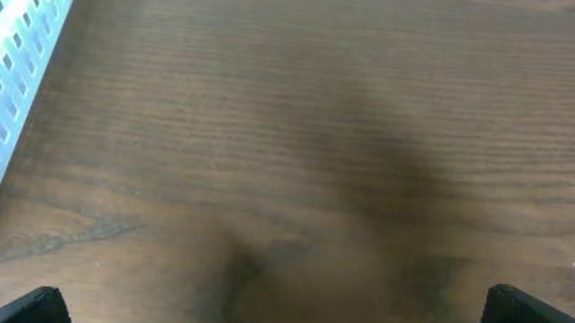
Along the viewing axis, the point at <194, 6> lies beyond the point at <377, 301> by 2.7 inches.
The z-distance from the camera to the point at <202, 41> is 10.1 inches.
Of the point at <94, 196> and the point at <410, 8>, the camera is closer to the point at <94, 196>.
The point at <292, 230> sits 8.3 inches from the camera.
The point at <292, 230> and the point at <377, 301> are 2.0 inches apart.
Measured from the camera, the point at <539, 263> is 8.6 inches away.
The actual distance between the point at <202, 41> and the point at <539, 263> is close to 8.4 inches.
